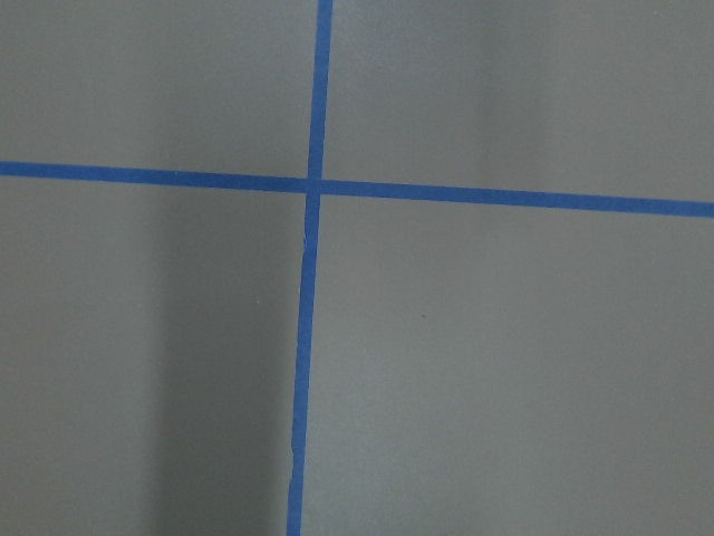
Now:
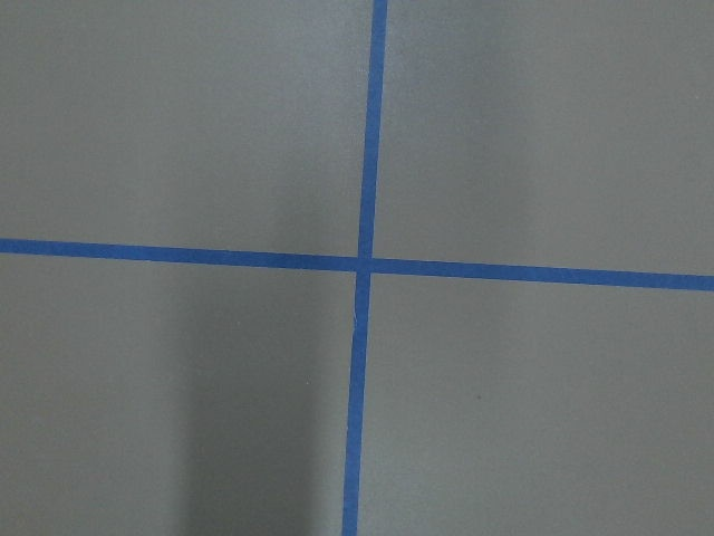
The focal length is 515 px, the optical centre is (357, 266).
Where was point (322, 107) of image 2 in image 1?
[273, 24]
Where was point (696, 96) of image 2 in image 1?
[656, 15]
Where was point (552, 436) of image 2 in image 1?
[494, 353]
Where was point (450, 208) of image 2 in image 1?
[400, 129]
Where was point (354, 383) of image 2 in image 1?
[303, 302]
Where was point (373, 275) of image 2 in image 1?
[322, 196]
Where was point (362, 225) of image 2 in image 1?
[312, 146]
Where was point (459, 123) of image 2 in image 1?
[411, 41]
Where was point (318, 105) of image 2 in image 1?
[268, 21]
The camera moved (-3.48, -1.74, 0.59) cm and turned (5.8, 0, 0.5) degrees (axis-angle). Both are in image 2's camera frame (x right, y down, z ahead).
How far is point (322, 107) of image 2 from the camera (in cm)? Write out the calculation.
Same point in image 1: (273, 24)
Lens distortion: small
Without the rotation = (273, 24) rotated by (-5.8, 0, -0.5) degrees = (275, 86)
Disparity in x = 275 − 322 = -47 px
Pixels from centre = 275 − 357 = -82 px
Depth = (focal length × move right − pixels from centre × move ahead) / disparity = (515 × (-3.48) − (-82) × 0.59) / (-47) = (-1792.2 − (-48.38)) / (-47) = -1743.82 / (-47) = 37.1 cm
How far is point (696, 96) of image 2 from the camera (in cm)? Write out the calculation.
Same point in image 1: (656, 15)
Lens distortion: small
Without the rotation = (656, 15) rotated by (-5.8, 0, -0.5) degrees = (641, 74)
Disparity in x = 641 − 696 = -55 px
Pixels from centre = 641 − 357 = 284 px
Depth = (focal length × move right − pixels from centre × move ahead) / disparity = (515 × (-3.48) − 284 × 0.59) / (-55) = (-1792.2 − 167.56) / (-55) = -1959.76 / (-55) = 35.6 cm
